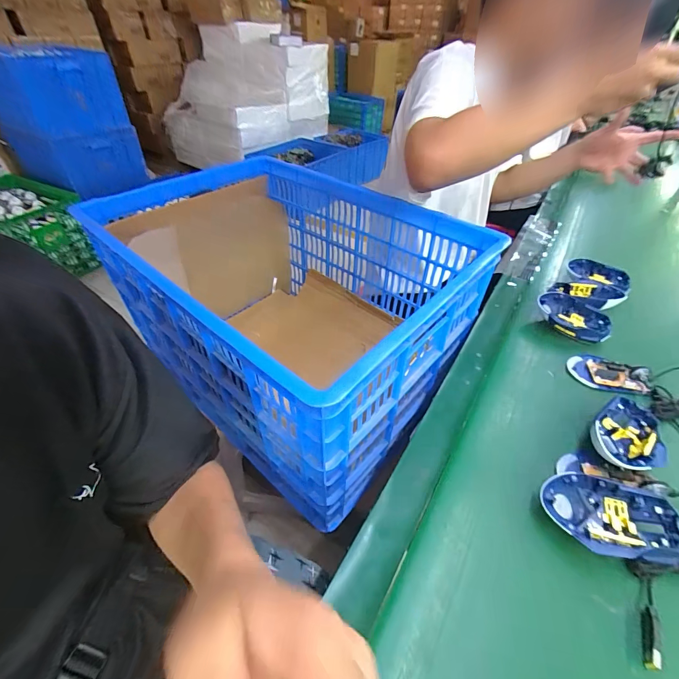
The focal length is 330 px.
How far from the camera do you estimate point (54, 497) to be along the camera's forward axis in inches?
8.10

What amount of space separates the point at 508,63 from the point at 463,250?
0.57 metres

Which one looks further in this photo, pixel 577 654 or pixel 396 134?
pixel 396 134

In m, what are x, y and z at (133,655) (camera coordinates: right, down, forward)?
(-0.183, 0.280, 0.296)

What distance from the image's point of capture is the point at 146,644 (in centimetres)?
30.5

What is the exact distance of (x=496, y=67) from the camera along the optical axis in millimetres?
820

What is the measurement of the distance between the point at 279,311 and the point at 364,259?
0.40 metres

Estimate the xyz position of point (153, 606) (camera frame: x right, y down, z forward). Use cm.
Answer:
(-18.0, 26.0, 32.4)

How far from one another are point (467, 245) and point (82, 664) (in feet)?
2.31

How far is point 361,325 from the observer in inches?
35.58

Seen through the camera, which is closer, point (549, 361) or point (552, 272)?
point (549, 361)

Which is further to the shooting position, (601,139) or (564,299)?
(601,139)

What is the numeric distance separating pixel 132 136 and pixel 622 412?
2.42 meters

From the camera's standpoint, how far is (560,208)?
0.98 m

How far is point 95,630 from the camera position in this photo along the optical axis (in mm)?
285

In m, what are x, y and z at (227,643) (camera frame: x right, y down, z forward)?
(-0.039, 0.107, 0.117)

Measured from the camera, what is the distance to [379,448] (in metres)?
0.58

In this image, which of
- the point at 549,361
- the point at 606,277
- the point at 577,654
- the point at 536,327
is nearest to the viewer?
the point at 577,654

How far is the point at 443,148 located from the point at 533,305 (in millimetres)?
350

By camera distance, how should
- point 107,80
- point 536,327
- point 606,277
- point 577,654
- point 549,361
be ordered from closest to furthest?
point 577,654 < point 549,361 < point 536,327 < point 606,277 < point 107,80

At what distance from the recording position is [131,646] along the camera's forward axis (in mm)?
298

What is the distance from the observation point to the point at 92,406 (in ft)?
0.65

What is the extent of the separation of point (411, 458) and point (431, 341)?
0.614 feet
